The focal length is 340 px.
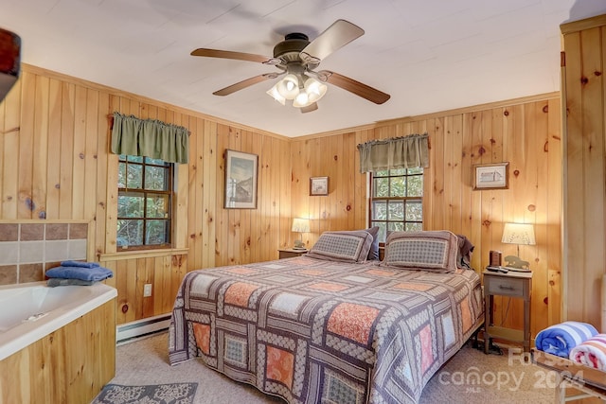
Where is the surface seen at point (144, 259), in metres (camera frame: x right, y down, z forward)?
(-1.52, 0.55, 3.30)

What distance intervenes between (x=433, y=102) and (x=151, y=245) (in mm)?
3164

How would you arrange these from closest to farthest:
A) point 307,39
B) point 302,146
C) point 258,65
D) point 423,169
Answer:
1. point 307,39
2. point 258,65
3. point 423,169
4. point 302,146

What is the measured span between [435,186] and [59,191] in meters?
3.53

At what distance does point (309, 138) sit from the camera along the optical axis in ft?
15.8

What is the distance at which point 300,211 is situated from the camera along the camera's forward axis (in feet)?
16.0

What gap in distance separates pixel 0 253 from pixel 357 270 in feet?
9.15

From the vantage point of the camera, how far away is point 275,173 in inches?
188

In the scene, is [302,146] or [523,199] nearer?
[523,199]

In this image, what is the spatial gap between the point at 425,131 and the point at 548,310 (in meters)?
2.06

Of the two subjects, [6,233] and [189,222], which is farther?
[189,222]

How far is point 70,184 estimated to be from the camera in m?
2.87

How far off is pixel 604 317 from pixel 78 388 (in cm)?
291

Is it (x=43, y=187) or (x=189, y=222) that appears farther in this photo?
(x=189, y=222)

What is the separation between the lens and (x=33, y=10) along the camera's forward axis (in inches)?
75.0

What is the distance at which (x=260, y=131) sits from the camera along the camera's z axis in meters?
4.53

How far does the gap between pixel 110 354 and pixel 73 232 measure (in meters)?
1.11

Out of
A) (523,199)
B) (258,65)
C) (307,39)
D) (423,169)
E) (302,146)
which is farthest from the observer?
(302,146)

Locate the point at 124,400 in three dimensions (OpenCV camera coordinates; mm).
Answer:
(-1094, 1219, 2109)

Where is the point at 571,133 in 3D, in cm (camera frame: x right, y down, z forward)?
(154, -39, 197)

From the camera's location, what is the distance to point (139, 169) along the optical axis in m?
3.41

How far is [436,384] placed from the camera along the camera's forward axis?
2324 mm

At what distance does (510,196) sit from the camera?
3.26 meters
